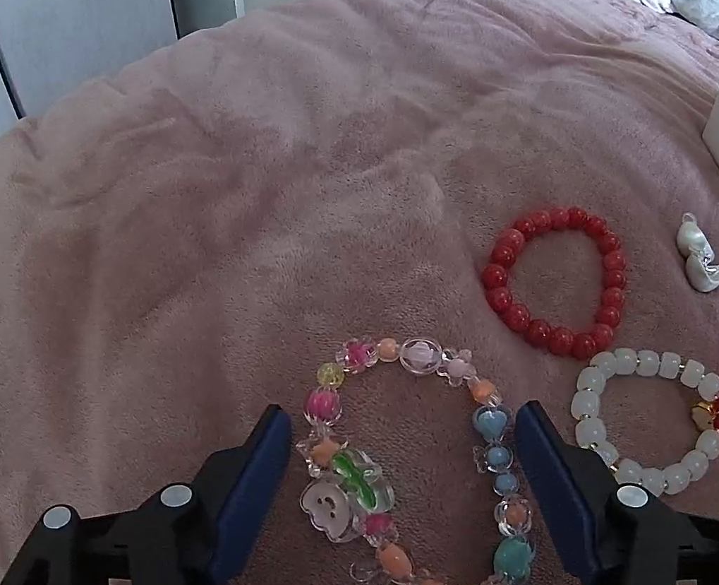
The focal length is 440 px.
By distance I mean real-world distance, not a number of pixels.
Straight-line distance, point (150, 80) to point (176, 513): 258 millimeters.
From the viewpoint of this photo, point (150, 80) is 230 millimeters away.
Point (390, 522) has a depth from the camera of 102 millimeters.
